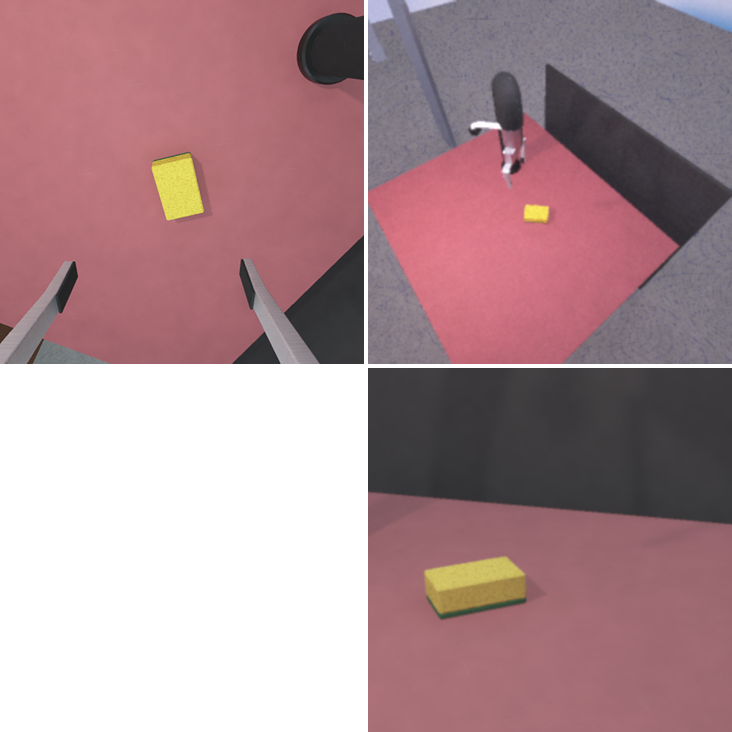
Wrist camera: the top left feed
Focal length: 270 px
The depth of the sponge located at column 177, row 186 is 0.429 metres.
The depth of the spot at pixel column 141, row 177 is 0.458 metres.
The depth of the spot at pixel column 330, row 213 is 0.500 metres.
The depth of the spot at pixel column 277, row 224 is 0.504 metres.
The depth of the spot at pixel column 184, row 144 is 0.439 metres.
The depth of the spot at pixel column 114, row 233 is 0.497 metres.
